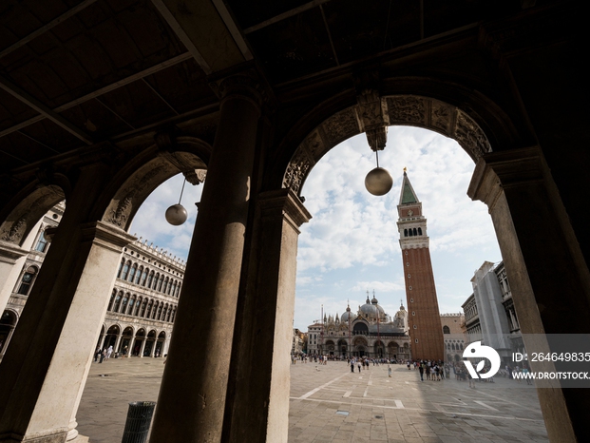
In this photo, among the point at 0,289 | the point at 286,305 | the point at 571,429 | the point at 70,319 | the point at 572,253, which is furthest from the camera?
the point at 0,289

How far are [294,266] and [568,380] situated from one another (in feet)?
7.84

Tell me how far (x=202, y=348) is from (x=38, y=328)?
3365 millimetres

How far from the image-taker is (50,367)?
11.8 feet

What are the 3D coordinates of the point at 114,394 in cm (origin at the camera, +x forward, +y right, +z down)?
(928, -613, 585)

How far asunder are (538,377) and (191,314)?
272 centimetres

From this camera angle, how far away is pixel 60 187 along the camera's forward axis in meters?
5.74

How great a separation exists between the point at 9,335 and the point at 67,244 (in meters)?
31.1

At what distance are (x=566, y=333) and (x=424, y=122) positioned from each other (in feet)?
9.22

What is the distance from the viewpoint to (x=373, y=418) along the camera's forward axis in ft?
26.3

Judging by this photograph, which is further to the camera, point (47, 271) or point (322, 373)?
point (322, 373)

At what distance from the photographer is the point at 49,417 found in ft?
11.7

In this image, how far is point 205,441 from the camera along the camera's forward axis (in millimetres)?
2014

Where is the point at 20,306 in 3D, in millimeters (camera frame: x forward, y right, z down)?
(24918, -25092, 7762)

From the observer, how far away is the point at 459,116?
10.5 ft

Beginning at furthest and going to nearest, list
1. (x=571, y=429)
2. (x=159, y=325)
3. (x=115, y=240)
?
1. (x=159, y=325)
2. (x=115, y=240)
3. (x=571, y=429)

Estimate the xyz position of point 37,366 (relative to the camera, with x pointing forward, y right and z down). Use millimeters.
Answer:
(3662, -3456, 1943)

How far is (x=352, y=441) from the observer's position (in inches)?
229

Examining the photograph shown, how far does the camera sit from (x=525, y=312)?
7.30 feet

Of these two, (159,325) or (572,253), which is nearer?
(572,253)

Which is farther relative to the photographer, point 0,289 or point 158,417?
point 0,289

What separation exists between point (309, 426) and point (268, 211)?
6.47 metres

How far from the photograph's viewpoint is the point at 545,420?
2070 millimetres
